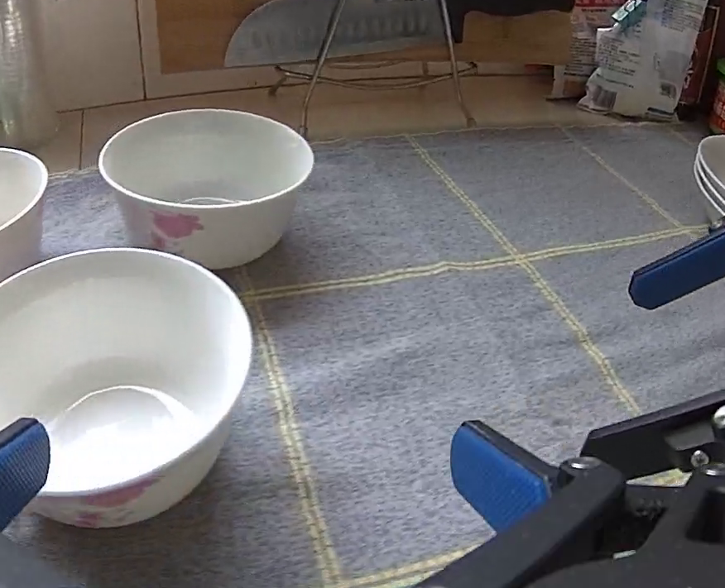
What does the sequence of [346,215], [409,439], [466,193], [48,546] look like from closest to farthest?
[48,546] → [409,439] → [346,215] → [466,193]

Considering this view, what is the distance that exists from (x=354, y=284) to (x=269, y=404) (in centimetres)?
9.0

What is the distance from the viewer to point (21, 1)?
353 mm

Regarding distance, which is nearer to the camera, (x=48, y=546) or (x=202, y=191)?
(x=48, y=546)

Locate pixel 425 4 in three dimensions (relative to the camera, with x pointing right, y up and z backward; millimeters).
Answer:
(55, 217, -432)

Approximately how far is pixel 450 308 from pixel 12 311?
0.660ft

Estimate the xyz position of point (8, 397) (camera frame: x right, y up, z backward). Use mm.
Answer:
(-128, -39, -197)

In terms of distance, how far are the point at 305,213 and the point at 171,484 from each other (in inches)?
8.53

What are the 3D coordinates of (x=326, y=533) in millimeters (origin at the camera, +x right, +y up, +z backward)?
(-10, -83, -204)

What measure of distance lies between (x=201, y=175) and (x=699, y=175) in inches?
13.30

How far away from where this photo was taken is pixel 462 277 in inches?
12.78

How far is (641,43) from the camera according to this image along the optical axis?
51.4 cm

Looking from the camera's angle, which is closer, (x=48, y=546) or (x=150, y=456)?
(x=48, y=546)

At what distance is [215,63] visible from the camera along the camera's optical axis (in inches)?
15.84

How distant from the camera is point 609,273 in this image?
1.133ft

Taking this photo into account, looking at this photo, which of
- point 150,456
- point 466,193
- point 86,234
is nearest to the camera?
point 150,456

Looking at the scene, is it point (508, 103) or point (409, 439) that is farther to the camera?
point (508, 103)

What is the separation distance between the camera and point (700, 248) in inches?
9.13

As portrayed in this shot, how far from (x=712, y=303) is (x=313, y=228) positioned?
0.248 meters

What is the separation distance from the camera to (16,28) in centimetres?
36.1

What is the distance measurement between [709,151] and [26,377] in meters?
0.469

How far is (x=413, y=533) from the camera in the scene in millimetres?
208

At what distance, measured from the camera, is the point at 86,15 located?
0.427 meters
